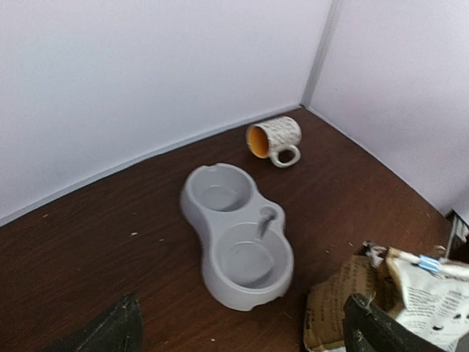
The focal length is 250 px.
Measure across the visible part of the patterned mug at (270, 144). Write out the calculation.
True size ≈ 13.9 cm
Edges: (250, 150), (301, 137)
Apparent size = √((301 - 250)² + (150 - 137)²) = 53 px
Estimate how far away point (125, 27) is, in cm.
36.3
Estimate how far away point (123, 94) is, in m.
0.454
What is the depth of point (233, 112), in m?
0.723
